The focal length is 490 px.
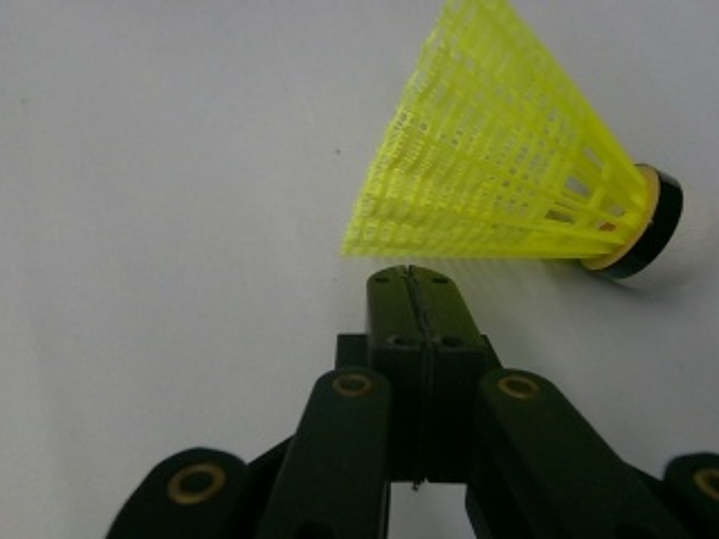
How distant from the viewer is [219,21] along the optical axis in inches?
6.10

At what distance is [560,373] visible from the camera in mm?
119

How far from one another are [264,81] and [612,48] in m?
0.103

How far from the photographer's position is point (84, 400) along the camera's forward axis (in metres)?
0.128

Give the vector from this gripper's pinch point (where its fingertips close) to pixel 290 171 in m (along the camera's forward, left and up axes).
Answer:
(0.027, 0.028, 0.036)

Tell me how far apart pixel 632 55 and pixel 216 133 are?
0.403ft

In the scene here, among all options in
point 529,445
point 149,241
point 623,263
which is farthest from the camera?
point 149,241

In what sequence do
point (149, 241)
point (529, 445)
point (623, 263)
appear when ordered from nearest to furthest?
point (529, 445) → point (623, 263) → point (149, 241)

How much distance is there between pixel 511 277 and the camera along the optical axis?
12.6 centimetres

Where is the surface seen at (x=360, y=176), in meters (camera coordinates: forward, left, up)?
(0.137, 0.000, 0.026)

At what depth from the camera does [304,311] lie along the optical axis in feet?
0.421

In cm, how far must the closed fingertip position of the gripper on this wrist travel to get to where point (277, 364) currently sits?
3.6

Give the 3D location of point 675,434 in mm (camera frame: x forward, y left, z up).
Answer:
(113, -74, -39)

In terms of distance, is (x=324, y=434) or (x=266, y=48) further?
(x=266, y=48)

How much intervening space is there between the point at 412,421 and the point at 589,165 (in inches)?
2.52

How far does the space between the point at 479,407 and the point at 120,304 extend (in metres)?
0.105

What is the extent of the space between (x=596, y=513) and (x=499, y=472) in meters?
0.017

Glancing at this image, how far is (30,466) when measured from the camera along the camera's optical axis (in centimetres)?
12.5

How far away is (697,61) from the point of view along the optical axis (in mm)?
138

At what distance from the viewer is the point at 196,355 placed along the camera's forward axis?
128 mm

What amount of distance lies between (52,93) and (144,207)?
0.054m

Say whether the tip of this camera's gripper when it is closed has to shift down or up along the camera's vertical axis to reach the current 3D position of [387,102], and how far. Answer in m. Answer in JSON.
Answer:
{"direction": "up", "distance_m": 0.057}

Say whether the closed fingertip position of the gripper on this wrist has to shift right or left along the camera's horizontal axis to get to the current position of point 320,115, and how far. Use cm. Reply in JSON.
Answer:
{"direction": "left", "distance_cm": 2.0}

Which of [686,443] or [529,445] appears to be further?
[686,443]

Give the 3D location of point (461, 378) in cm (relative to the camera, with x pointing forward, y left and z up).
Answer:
(7.4, -1.6, -1.7)

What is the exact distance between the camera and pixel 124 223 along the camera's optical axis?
0.140 meters

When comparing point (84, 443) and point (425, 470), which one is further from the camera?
point (84, 443)
